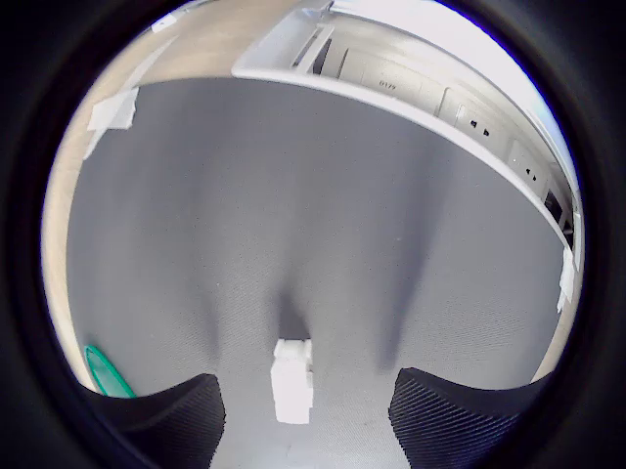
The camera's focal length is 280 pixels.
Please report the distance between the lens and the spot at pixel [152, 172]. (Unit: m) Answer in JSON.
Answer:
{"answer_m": 0.093}
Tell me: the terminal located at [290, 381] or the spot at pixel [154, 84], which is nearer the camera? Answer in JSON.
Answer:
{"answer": "terminal located at [290, 381]"}
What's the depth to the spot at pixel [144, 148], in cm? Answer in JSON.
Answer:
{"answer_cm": 9.3}
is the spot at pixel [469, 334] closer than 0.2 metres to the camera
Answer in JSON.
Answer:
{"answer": true}
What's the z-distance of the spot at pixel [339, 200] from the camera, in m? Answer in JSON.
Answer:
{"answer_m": 0.092}
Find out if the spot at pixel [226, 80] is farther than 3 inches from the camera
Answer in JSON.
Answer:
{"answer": true}
